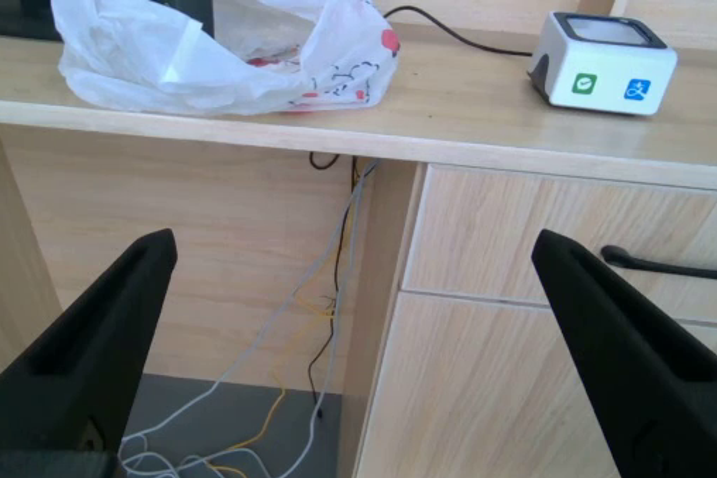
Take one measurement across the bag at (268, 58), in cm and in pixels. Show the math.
Physical span ≈ 27.7 cm
Endpoints: (61, 58), (397, 58)
Span in the image = 397 - 61 = 336 px
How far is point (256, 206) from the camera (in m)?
0.905
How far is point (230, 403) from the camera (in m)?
1.170
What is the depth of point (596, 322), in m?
0.103
